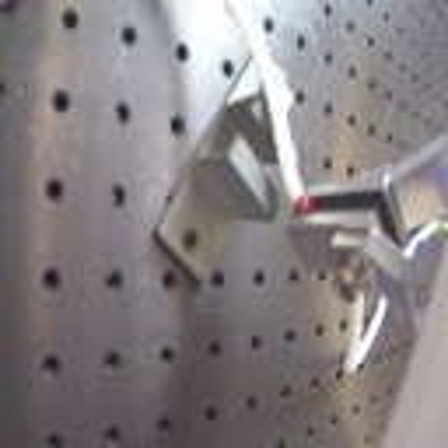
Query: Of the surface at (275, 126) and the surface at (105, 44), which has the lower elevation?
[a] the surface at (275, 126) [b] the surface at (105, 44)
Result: b
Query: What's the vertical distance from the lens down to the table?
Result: 5 inches
